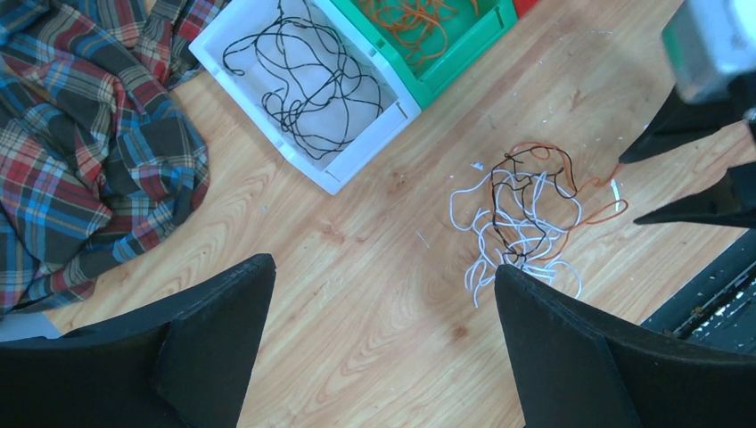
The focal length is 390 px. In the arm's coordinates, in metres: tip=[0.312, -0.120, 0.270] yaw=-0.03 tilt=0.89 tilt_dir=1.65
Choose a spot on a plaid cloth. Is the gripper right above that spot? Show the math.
Plaid cloth: pixel (103, 152)
Spot straight below the gripper: (419, 239)
Error right in the picture ≈ -0.333 m
Error up in the picture ≈ 0.088 m
Picture right, in the arm's axes = (cos(yaw), sin(yaw)) = (cos(-0.03), sin(-0.03)) = (1.000, -0.030)
Picture up, in the arm's axes = (-sin(yaw), cos(yaw)) = (0.030, 1.000)
Move = error right * picture right + error up * picture up = -0.333 * (1.000, -0.030) + 0.088 * (0.030, 1.000) = (-0.330, 0.098) m
Target = tip + move = (0.312, -0.120) + (-0.330, 0.098) = (-0.018, -0.022) m
Length of the move = sqrt((-0.330)^2 + 0.098^2) = 0.344 m
Lined up (within 0.02 m)? 0.344 >= 0.02, so no
